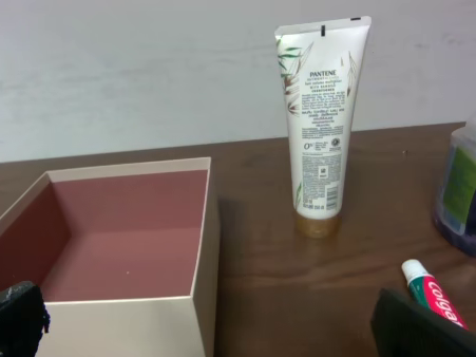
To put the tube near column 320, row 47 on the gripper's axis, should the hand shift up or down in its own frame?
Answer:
In the gripper frame, pointing straight at the tube near column 320, row 47 requires the gripper to move up.
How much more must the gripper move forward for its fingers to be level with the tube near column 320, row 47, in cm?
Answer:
Around 24.2 cm to go.
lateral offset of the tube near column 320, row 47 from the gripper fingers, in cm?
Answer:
Roughly 9.7 cm to the right for the tube near column 320, row 47.
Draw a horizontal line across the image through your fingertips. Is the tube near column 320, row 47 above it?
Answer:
Yes.
